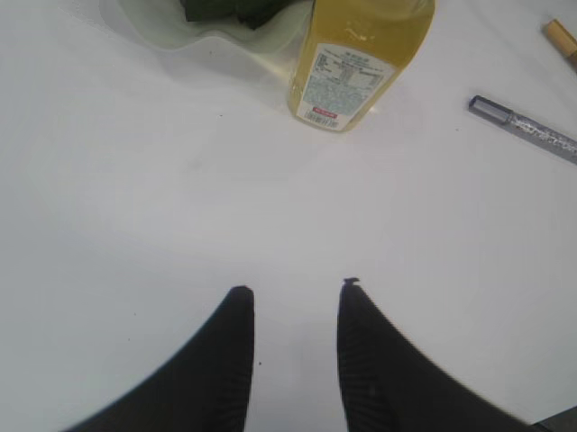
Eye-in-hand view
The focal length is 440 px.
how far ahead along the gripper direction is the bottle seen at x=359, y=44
13.4 cm
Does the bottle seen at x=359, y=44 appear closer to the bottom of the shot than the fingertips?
no
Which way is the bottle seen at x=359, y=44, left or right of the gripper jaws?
right
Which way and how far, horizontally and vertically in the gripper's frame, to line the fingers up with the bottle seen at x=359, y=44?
right: 3.2 cm, then up: 6.6 cm
